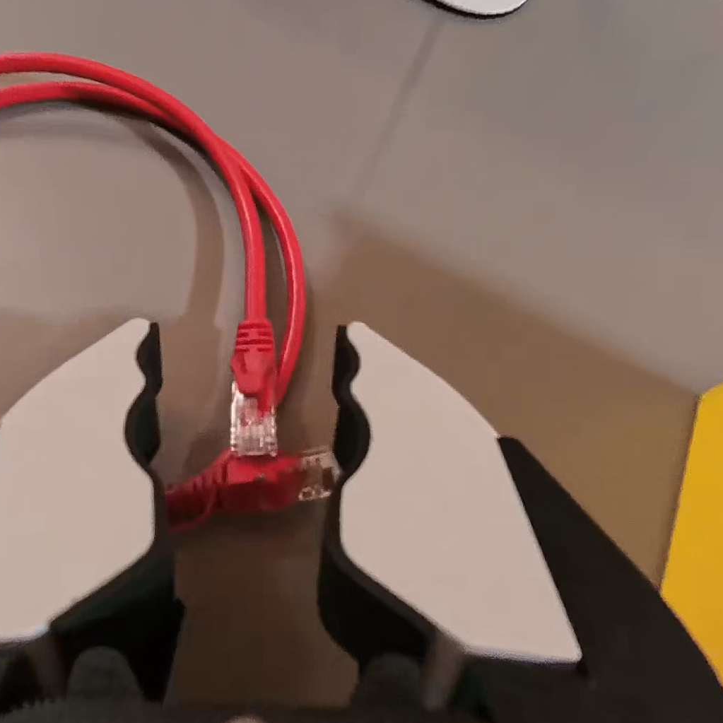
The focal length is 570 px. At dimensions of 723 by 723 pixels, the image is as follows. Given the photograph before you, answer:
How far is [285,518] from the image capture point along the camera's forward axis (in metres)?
0.16

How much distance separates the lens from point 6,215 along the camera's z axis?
0.17 m

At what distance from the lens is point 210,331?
17.3 cm

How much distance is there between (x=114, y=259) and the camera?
17.1 cm

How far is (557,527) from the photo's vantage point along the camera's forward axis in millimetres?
85

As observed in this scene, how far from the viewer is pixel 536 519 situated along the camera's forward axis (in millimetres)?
86

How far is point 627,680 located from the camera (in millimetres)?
68

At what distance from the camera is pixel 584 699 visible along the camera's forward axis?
0.213ft
